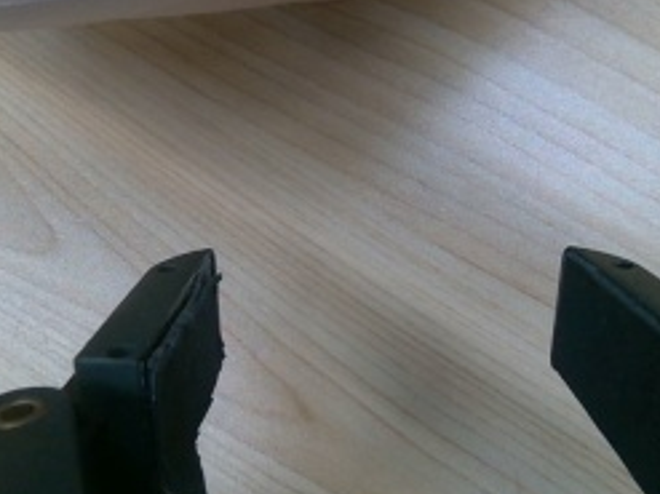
Range to the spot at 228,441, in centimetres? Leave out the unit. -> 14.4
distance from camera to the spot at 324,481, in centimetres? Leave out the unit. -> 14.1
Looking at this photo, what's the depth of the spot at 335,249, in centimetres? Leave out the unit. -> 14.9
How far does the spot at 428,166 lie from the point of view of this shot, in centimetres? Leave out the unit. -> 15.1
Checking: how far is the spot at 591,129 from the spot at 335,249, in centimetres? Leave out the unit. -> 7.4
Report the point-to-point distance between the spot at 428,166 and the spot at 239,439. Give it in centimetres. Leave out the unit. -> 8.4
Camera distance of the spot at 68,129, in centimetres? Leave out the unit. -> 15.7
